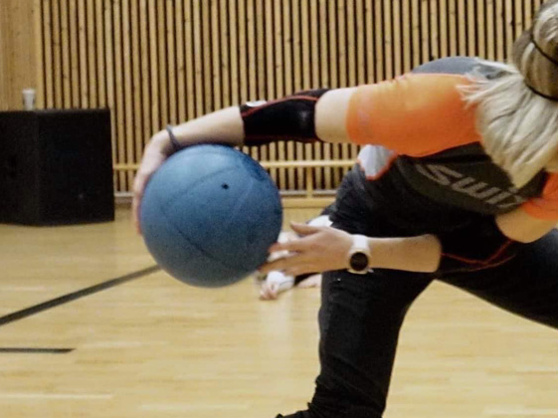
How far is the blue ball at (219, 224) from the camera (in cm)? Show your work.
Edges: (139, 215), (283, 215)
Actual size ≈ 28.2 cm
Size in pixels = 283 − 139 = 144 px
Focal length ≈ 1300 px
Depth = focal length × actual size / size in pixels = 1300 × 28.2 / 144 = 254.6 cm
